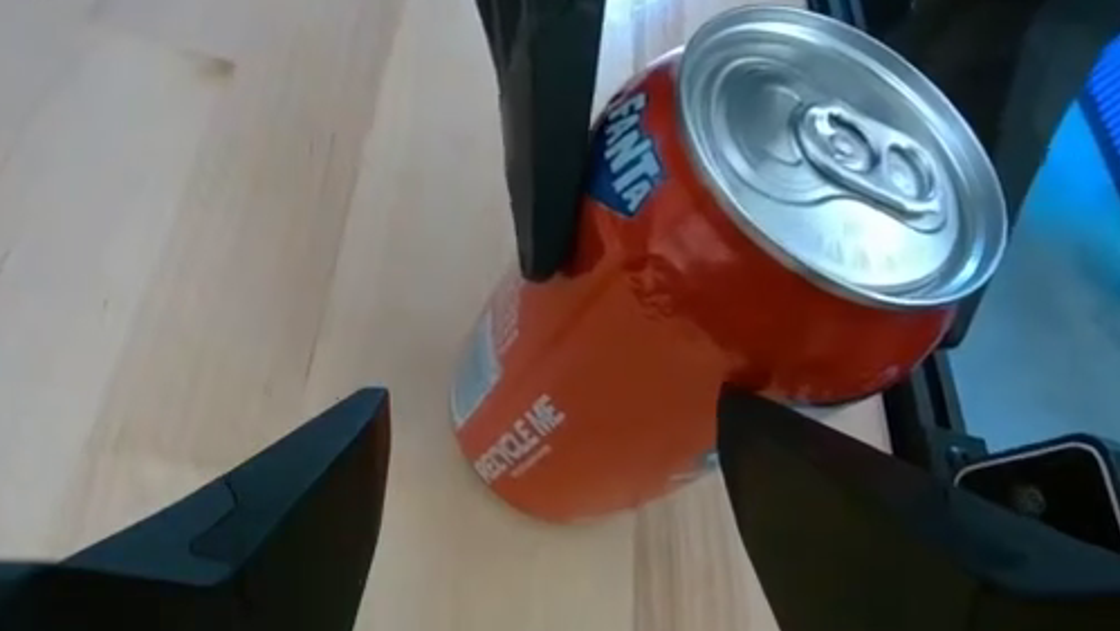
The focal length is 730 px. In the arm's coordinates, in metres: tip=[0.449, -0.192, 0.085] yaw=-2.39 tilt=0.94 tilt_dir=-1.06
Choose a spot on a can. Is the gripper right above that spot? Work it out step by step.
Can: pixel (793, 216)
Where the gripper would land: (422, 546)
Offset right in the image ≈ 0.021 m
Offset up in the image ≈ 0.018 m
Image right, in the arm's axes = (cos(yaw), sin(yaw)) = (cos(-2.39), sin(-2.39)) = (-0.731, -0.683)
Image up, in the arm's axes = (-sin(yaw), cos(yaw)) = (0.683, -0.731)
Move = offset right × image right + offset up × image up = 0.021 × (-0.731, -0.683) + 0.018 × (0.683, -0.731) = (-0.003, -0.028) m
Target = tip + move = (0.449, -0.192) + (-0.003, -0.028) = (0.446, -0.220) m
Length of the move = √((-0.003)² + (-0.028)²) = 0.028 m
Lined up (within 0.02 m)? 0.028 ≥ 0.02, so no
